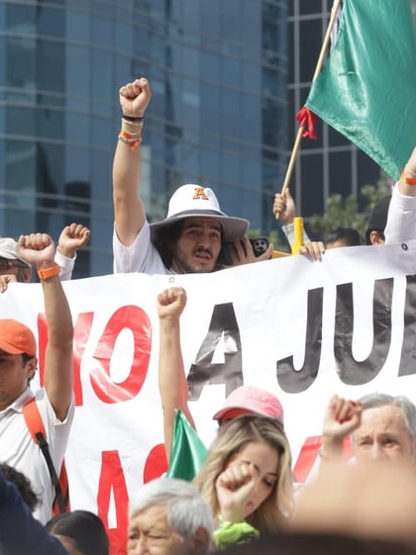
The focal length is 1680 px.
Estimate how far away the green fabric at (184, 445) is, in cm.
523.4
